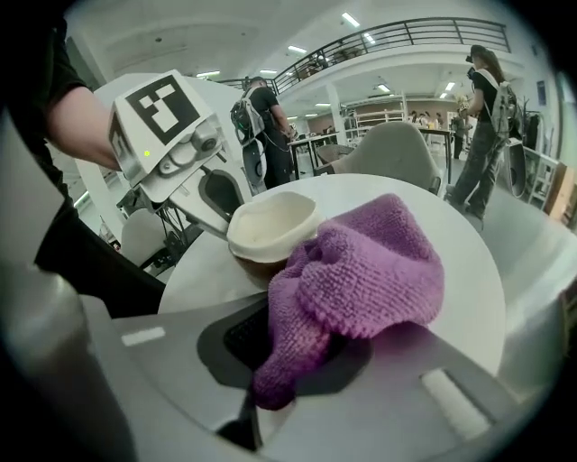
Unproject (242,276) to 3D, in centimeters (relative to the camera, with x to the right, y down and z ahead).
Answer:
(-5.8, 6.5, 16.3)

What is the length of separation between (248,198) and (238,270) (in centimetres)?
9.9

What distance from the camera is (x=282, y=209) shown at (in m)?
0.14

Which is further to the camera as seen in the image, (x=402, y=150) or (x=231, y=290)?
(x=402, y=150)

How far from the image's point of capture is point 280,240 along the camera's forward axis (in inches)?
3.98

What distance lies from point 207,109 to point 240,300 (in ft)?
0.70

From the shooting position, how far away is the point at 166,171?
96 mm

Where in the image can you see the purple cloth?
(370, 272)

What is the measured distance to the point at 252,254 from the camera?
10.0 centimetres

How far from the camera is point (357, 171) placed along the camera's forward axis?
2.131ft

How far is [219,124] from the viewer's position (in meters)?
2.32

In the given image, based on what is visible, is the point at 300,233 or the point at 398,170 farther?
the point at 398,170

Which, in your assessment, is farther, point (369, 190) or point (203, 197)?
point (369, 190)

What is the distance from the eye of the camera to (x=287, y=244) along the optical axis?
10.9 centimetres

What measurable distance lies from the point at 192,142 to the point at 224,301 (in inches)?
6.93

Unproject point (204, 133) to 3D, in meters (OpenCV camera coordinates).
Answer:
(-0.082, -0.089, 0.105)

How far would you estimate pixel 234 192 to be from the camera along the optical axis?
0.582 ft

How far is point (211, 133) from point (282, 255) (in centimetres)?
13.5
